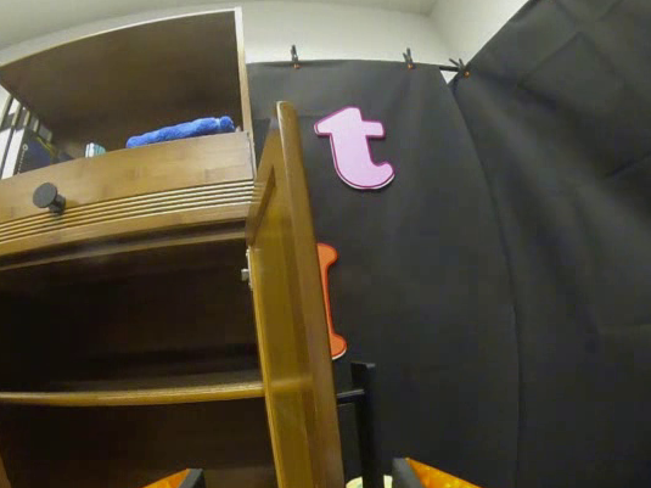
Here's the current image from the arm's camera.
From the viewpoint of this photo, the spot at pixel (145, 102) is 86 cm away.
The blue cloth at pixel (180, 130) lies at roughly 53 cm from the camera.
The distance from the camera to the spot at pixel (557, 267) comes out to 79 cm.
